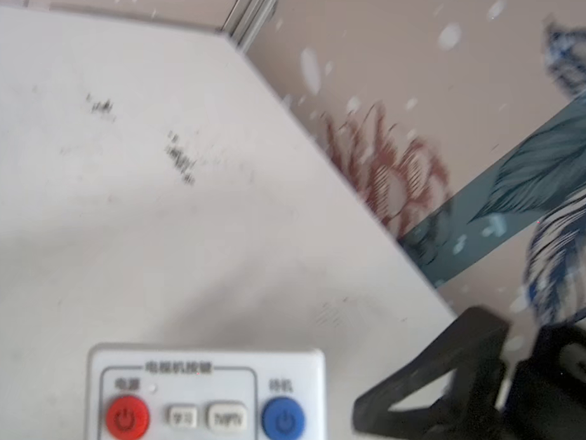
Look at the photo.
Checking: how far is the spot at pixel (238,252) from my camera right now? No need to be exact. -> It's roughly 0.41 metres from the lens.
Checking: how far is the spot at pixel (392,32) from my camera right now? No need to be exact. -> It's roughly 0.66 metres from the lens.
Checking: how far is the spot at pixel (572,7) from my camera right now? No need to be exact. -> It's roughly 0.57 metres from the lens.
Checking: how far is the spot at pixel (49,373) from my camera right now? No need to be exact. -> It's roughly 0.23 metres from the lens.
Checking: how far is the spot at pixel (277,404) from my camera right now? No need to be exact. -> It's roughly 0.08 metres from the lens.
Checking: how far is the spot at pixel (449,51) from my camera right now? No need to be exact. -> It's roughly 0.63 metres from the lens.
